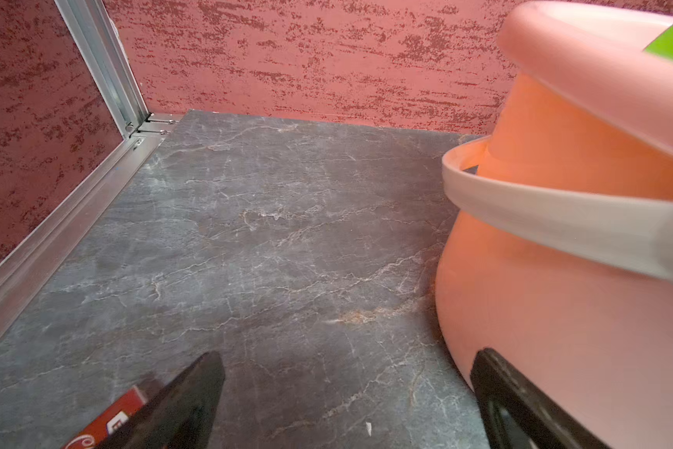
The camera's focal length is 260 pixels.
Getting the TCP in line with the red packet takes 116 mm to the left and 59 mm down.
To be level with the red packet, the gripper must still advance 21 mm.
